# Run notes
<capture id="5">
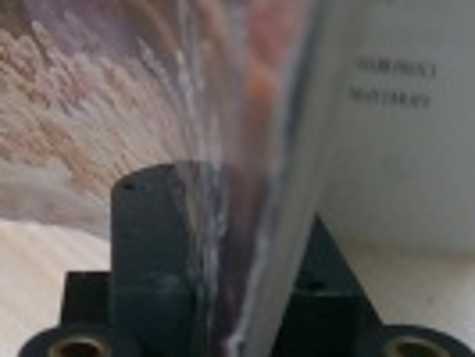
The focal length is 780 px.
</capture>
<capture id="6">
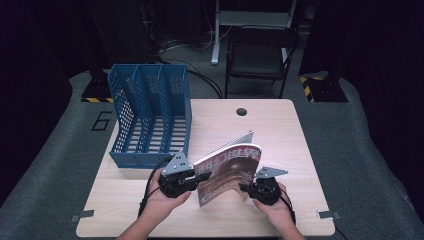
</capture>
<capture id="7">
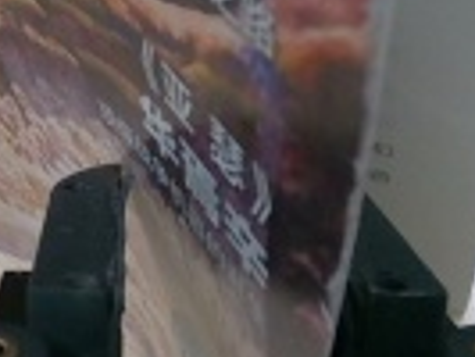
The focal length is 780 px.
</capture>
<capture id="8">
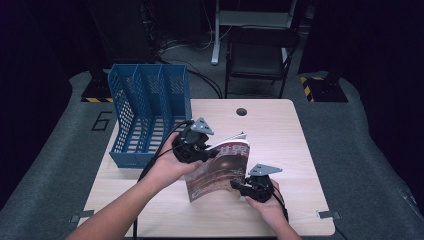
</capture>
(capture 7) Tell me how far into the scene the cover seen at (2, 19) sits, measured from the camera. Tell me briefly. Looks like 9.5cm.
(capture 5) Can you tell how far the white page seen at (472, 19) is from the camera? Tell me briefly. Roughly 9.6cm from the viewpoint.
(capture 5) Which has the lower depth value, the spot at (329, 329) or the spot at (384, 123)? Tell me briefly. Should be the spot at (329, 329).
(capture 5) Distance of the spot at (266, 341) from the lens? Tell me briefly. 7.6cm from the camera.
